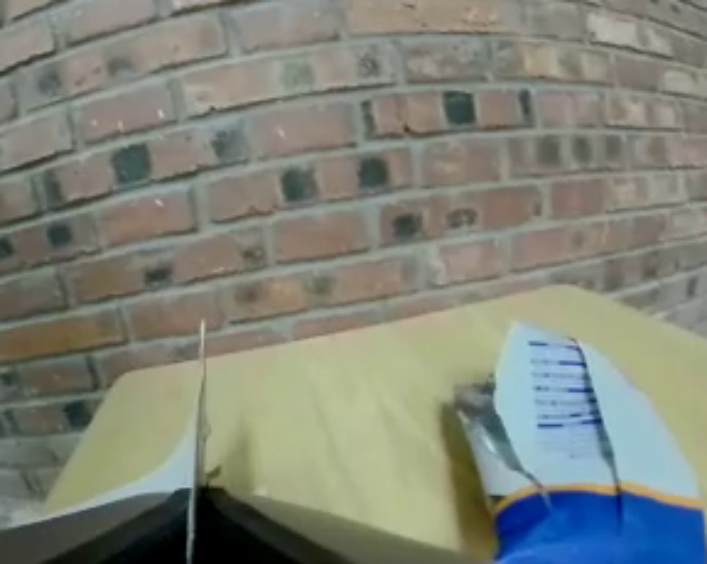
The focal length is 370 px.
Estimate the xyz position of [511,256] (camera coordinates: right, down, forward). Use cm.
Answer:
(20.8, -3.4, 51.2)

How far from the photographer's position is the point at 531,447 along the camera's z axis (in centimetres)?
17.1

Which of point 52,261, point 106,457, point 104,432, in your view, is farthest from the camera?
point 52,261

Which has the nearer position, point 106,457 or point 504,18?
point 106,457

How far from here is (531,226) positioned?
512 mm

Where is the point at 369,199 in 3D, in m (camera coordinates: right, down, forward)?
(0.020, -0.092, 0.433)

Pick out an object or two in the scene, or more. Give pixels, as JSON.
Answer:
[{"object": "sheet", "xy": [200, 405]}]

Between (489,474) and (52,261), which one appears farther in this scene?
(52,261)

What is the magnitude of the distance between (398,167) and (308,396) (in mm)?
271

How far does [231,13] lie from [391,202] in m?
0.271

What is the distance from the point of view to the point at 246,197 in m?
0.388

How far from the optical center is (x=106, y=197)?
0.338 metres

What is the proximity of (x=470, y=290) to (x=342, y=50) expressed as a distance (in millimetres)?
322

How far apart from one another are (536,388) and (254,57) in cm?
38.3

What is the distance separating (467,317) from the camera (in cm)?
47.0

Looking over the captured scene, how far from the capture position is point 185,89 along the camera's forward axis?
1.117 feet

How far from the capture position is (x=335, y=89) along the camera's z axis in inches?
15.47

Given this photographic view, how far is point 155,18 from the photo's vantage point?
0.312 m
